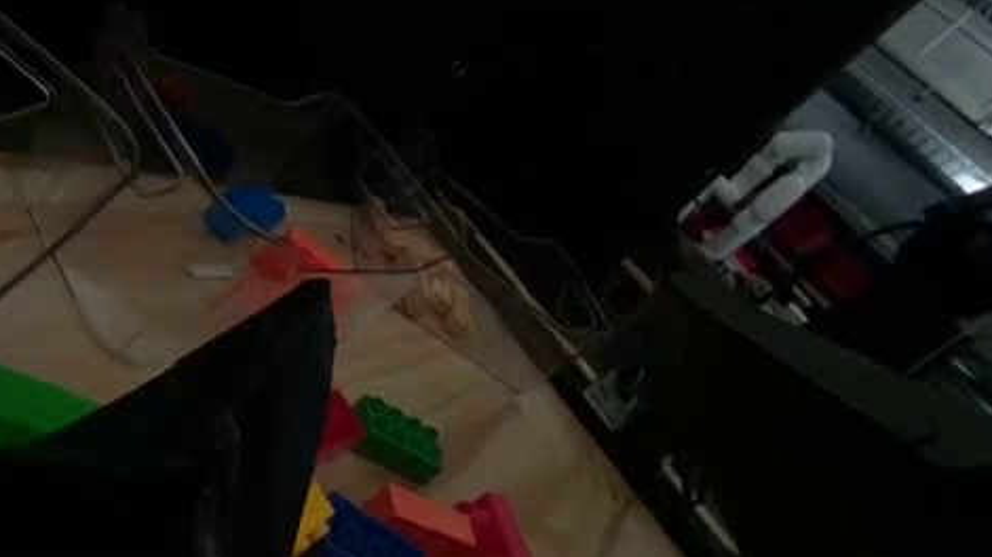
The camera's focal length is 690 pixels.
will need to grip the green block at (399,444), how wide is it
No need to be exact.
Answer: 3 centimeters
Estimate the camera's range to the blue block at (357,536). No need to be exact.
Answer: 34 centimeters
